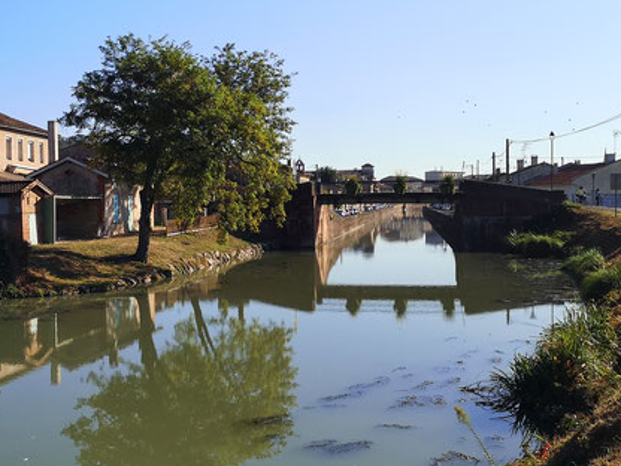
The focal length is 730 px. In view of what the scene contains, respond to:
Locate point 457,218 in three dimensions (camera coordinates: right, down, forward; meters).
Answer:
(10.28, -1.02, 54.40)

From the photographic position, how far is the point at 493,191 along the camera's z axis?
50960mm

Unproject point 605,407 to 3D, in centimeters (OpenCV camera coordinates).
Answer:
(338, 202, 915)

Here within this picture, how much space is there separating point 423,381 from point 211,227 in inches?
1436

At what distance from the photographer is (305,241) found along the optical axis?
54.0 m

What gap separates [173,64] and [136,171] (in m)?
4.97

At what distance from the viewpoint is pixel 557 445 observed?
28.5 ft

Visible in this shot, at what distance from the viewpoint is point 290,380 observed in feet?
49.2

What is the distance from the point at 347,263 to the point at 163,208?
41.4ft

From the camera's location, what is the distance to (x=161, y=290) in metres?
30.1

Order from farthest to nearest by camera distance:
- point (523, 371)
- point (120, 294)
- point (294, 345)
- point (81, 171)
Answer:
point (81, 171)
point (120, 294)
point (294, 345)
point (523, 371)

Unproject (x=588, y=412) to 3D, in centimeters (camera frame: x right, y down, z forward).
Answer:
(370, 243, 1059)

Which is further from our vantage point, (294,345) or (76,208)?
(76,208)

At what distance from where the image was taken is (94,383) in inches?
584

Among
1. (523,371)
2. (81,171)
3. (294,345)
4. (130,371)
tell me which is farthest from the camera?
(81,171)

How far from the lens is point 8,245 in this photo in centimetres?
2648

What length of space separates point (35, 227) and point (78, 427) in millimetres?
22407

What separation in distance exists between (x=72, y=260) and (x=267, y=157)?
373 inches

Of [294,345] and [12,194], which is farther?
[12,194]

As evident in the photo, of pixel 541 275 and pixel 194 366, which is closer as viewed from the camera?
pixel 194 366

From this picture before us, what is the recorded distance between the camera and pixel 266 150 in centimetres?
3155

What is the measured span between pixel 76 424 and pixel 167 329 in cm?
997

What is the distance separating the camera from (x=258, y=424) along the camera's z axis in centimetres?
1174
